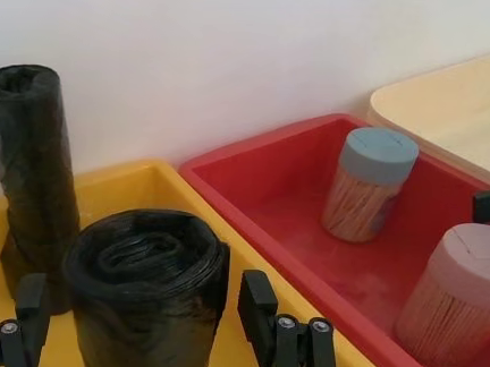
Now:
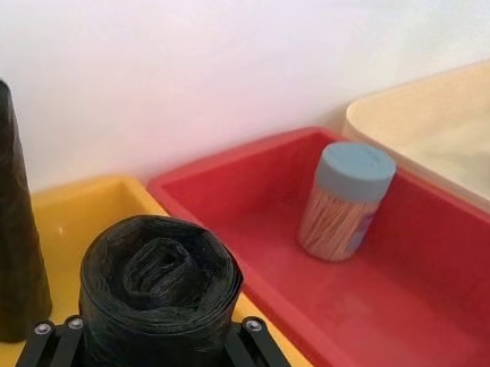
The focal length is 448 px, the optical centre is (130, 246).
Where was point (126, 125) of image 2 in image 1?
[160, 111]
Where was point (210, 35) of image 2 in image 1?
[240, 25]
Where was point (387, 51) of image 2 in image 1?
[412, 38]
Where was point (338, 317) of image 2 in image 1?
[360, 294]
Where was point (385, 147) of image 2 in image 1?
[408, 132]
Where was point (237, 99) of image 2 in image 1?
[265, 86]
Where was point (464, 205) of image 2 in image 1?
[486, 187]
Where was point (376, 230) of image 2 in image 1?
[398, 212]
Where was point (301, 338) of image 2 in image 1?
[327, 306]
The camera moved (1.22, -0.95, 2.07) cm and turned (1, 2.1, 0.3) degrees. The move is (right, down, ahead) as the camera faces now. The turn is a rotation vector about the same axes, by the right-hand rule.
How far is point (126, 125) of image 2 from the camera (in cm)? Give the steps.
In image 1: (160, 111)
Lens distortion: small
With the camera's turn undone = (160, 111) rotated by (-1, -2.1, -0.3) degrees = (143, 120)
Shift in x = 143 - 126 = 17 px
Pixels from centre = 143 - 130 = 13 px
Depth = (focal length * move right - pixels from centre * move ahead) / shift = (448 * 1.22 - 13 * 2.07) / 17 = (546.56 - 26.91) / 17 = 519.65 / 17 = 30.6 cm
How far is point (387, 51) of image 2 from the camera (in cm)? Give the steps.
In image 1: (412, 38)
Lens distortion: small
With the camera's turn undone = (412, 38) rotated by (-1, -2.1, -0.3) degrees = (386, 50)
Shift in x = 386 - 387 = -1 px, too small to triangulate
Estimated depth ≈ 39.4 cm
